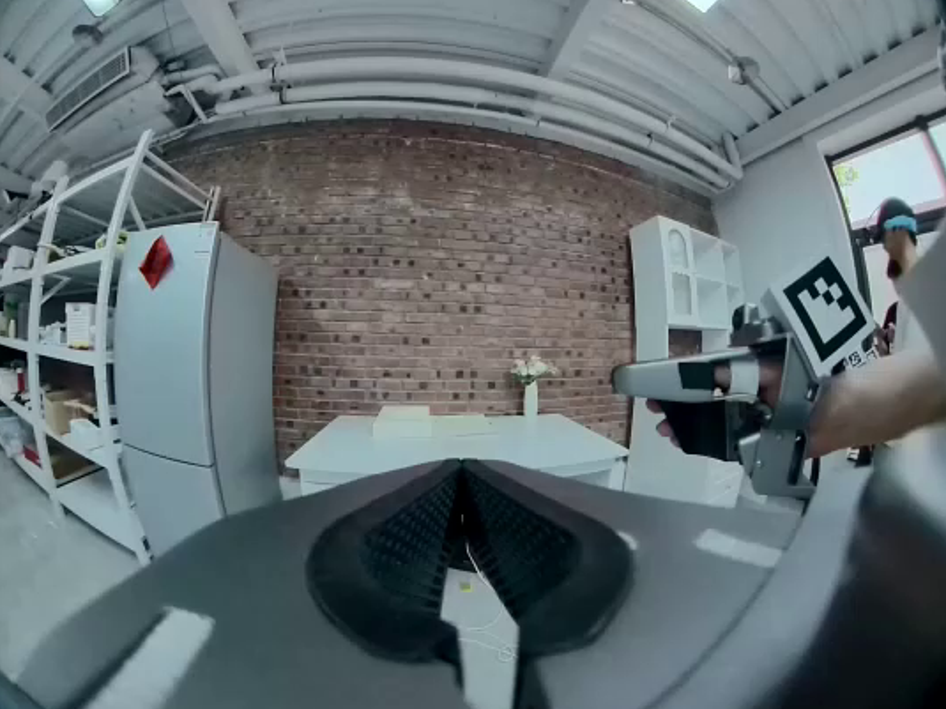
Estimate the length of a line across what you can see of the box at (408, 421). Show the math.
True span ≈ 24.1 cm
Edge pixels: (373, 421), (430, 421)
Apparent span = 430 - 373 = 57 px
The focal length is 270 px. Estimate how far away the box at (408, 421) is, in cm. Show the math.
Distance = focal length * true span / apparent span = 270 * 24.1 / 57 = 114.2 cm
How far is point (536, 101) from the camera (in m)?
1.31
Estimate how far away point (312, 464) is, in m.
0.74
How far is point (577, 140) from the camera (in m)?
1.62
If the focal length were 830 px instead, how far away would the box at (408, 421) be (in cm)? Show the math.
Distance = focal length * true span / apparent span = 830 * 24.1 / 57 = 350.9 cm
